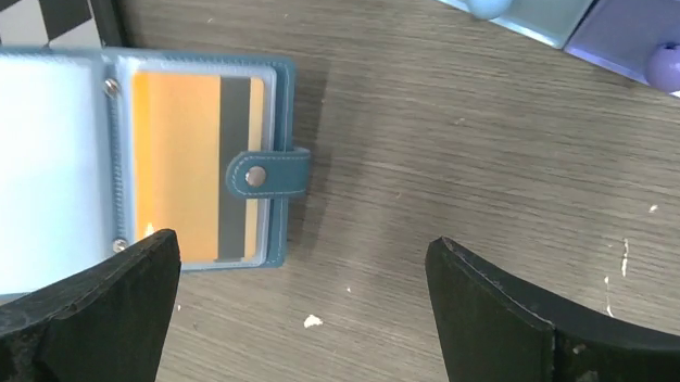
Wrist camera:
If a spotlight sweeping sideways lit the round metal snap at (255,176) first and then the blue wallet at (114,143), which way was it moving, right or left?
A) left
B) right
A)
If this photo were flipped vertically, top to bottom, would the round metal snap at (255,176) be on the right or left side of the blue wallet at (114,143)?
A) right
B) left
A)
